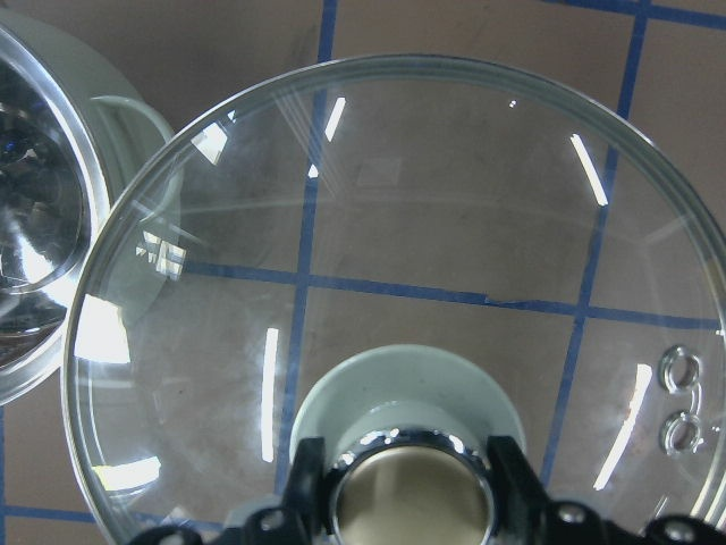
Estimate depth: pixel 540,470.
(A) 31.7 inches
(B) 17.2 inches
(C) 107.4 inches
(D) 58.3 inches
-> (B)
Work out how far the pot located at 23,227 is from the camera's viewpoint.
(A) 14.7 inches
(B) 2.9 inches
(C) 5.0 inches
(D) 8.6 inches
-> (A)
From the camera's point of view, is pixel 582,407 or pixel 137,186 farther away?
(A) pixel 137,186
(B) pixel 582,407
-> (B)
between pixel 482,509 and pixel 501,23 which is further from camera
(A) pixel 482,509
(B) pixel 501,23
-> (B)
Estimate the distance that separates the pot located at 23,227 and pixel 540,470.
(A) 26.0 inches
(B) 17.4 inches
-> (B)
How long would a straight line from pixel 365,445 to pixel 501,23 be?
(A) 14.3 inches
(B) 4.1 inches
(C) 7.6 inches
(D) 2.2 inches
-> (A)
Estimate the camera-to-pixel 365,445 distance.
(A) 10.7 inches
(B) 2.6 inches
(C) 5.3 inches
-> (C)
